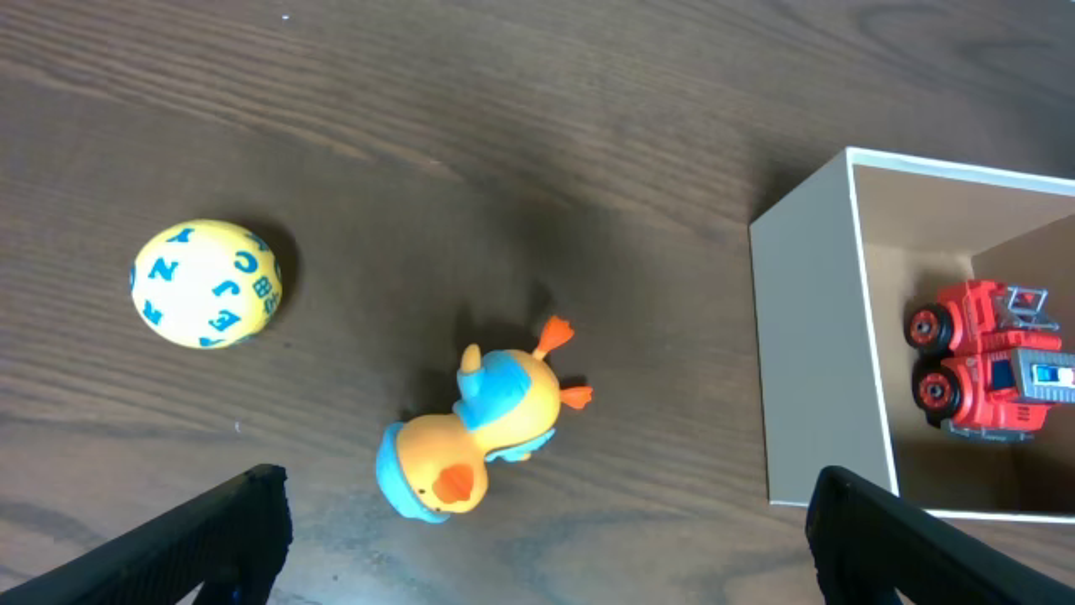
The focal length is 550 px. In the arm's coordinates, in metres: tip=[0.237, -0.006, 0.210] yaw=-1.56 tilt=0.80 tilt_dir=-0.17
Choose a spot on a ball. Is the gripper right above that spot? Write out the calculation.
Ball: at (207, 291)
Spot straight below the gripper: (472, 490)
Offset right in the picture ~ -0.128 m
Offset up in the picture ~ 0.085 m
Picture right, in the arm's axes = (cos(yaw), sin(yaw)) = (cos(-1.56), sin(-1.56)) = (0.011, -1.000)
Picture up, in the arm's axes = (-sin(yaw), cos(yaw)) = (1.000, 0.011)
Move = offset right * picture right + offset up * picture up = -0.128 * (0.011, -1.000) + 0.085 * (1.000, 0.011) = (0.084, 0.129) m
New position = tip + move = (0.237, -0.006) + (0.084, 0.129) = (0.321, 0.123) m
Length of the move = sqrt(0.084**2 + 0.129**2) = 0.154 m
Lined up (within 0.02 m)? 0.154 >= 0.02, so no
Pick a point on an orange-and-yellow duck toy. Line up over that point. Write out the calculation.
Orange-and-yellow duck toy: at (439, 447)
Spot straight below the gripper: (472, 490)
Offset right in the picture ~ -0.017 m
Offset up in the picture ~ 0.018 m
Picture right, in the arm's axes = (cos(yaw), sin(yaw)) = (cos(-1.56), sin(-1.56)) = (0.011, -1.000)
Picture up, in the arm's axes = (-sin(yaw), cos(yaw)) = (1.000, 0.011)
Move = offset right * picture right + offset up * picture up = -0.017 * (0.011, -1.000) + 0.018 * (1.000, 0.011) = (0.018, 0.017) m
New position = tip + move = (0.237, -0.006) + (0.018, 0.017) = (0.255, 0.011) m
Length of the move = sqrt(0.018**2 + 0.017**2) = 0.025 m
Already lined up (within 0.02 m)? 0.025 >= 0.02, so no
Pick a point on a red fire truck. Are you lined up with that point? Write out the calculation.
Red fire truck: at (986, 389)
Spot straight below the gripper: (472, 490)
Offset right in the picture ~ 0.305 m
Offset up in the picture ~ 0.058 m
Picture right, in the arm's axes = (cos(yaw), sin(yaw)) = (cos(-1.56), sin(-1.56)) = (0.011, -1.000)
Picture up, in the arm's axes = (-sin(yaw), cos(yaw)) = (1.000, 0.011)
Move = offset right * picture right + offset up * picture up = 0.305 * (0.011, -1.000) + 0.058 * (1.000, 0.011) = (0.061, -0.304) m
New position = tip + move = (0.237, -0.006) + (0.061, -0.304) = (0.298, -0.310) m
Length of the move = sqrt(0.061**2 + (-0.304)**2) = 0.310 m
Lined up (within 0.02 m)? 0.310 >= 0.02, so no
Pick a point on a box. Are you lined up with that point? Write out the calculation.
Box: at (897, 226)
Spot straight below the gripper: (472, 490)
Offset right in the picture ~ 0.278 m
Offset up in the picture ~ 0.169 m
Picture right, in the arm's axes = (cos(yaw), sin(yaw)) = (cos(-1.56), sin(-1.56)) = (0.011, -1.000)
Picture up, in the arm's axes = (-sin(yaw), cos(yaw)) = (1.000, 0.011)
Move = offset right * picture right + offset up * picture up = 0.278 * (0.011, -1.000) + 0.169 * (1.000, 0.011) = (0.172, -0.276) m
New position = tip + move = (0.237, -0.006) + (0.172, -0.276) = (0.409, -0.282) m
Length of the move = sqrt(0.172**2 + (-0.276)**2) = 0.325 m
Lined up (within 0.02 m)? 0.325 >= 0.02, so no
